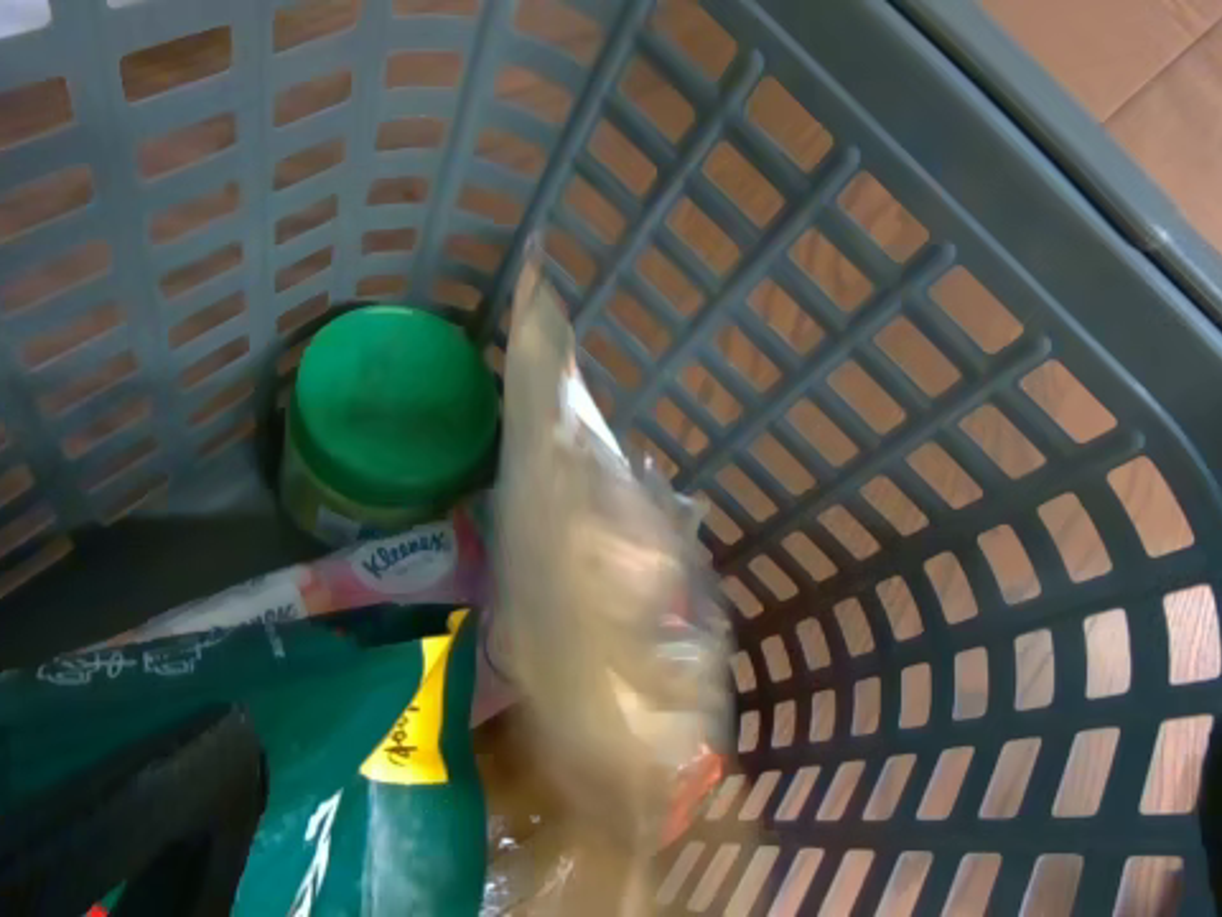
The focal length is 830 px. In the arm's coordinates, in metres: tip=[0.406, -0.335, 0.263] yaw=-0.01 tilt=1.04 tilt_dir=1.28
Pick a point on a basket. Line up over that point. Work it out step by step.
Basket: pixel (1067, 533)
Going straight down, the gripper lands at: (423, 846)
Gap right in the picture ≈ 0.150 m
Gap up in the picture ≈ 0.080 m
Picture right, in the arm's axes = (cos(yaw), sin(yaw)) = (cos(-0.01), sin(-0.01)) = (1.000, -0.010)
Picture up, in the arm's axes = (-sin(yaw), cos(yaw)) = (0.010, 1.000)
Move = gap right × picture right + gap up × picture up = 0.150 × (1.000, -0.010) + 0.080 × (0.010, 1.000) = (0.151, 0.079) m
Target = tip + move = (0.406, -0.335) + (0.151, 0.079) = (0.557, -0.256) m
Length of the move = √(0.151² + 0.079²) = 0.170 m
Lined up before the move (within 0.02 m)? 0.170 ≥ 0.02, so no
